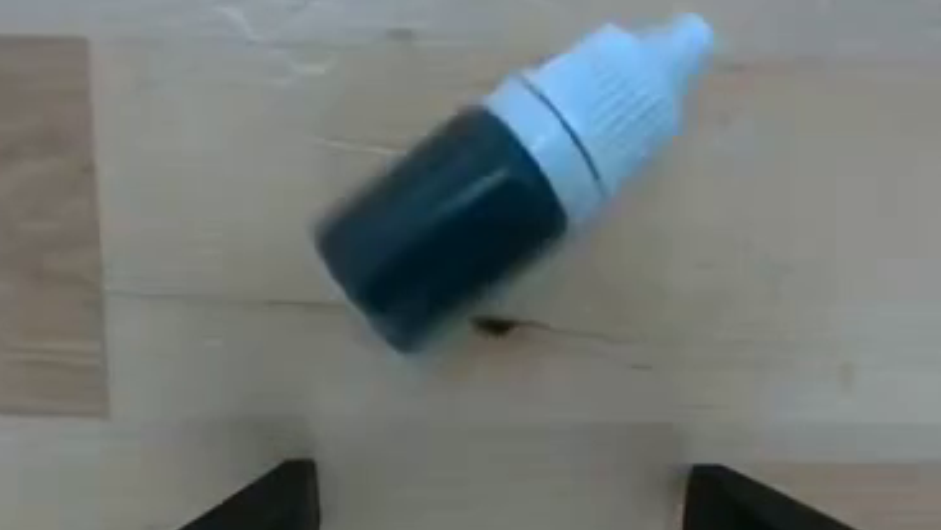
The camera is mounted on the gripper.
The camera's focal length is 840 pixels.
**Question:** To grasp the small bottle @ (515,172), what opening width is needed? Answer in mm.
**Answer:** 17 mm

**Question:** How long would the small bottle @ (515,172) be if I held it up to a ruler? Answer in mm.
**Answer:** 53 mm

